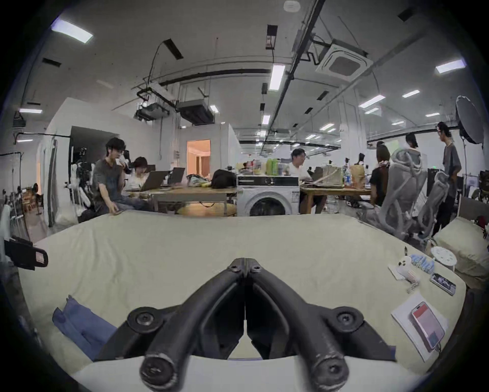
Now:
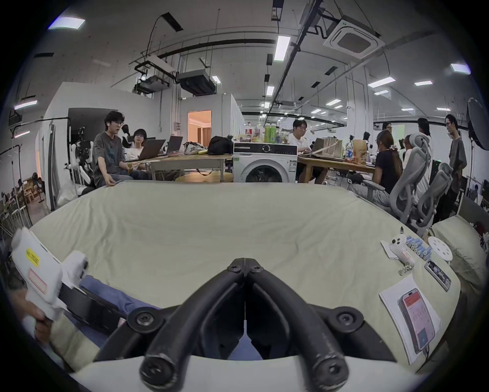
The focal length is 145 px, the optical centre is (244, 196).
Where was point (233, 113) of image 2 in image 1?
[231, 143]
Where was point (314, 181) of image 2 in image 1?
[315, 209]
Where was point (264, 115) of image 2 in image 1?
[261, 144]
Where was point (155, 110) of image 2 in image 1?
[155, 137]
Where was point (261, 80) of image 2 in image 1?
[257, 109]
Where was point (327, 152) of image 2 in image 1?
[327, 181]
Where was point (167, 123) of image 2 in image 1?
[167, 152]
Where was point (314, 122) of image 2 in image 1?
[309, 147]
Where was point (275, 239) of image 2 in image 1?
[292, 276]
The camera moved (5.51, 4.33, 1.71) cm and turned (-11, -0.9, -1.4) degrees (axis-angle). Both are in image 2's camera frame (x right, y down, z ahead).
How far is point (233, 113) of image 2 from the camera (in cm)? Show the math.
Same point in image 1: (231, 143)
Lens distortion: too large to triangulate
Depth by eye ≈ 592.2 cm
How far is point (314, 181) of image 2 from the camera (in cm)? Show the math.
Same point in image 1: (315, 209)
Lens distortion: too large to triangulate
Depth by eye ≈ 213.4 cm
